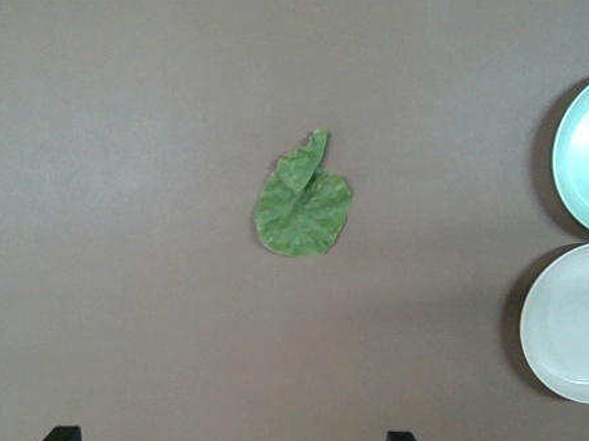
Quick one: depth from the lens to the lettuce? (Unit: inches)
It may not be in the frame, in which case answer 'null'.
24 inches.
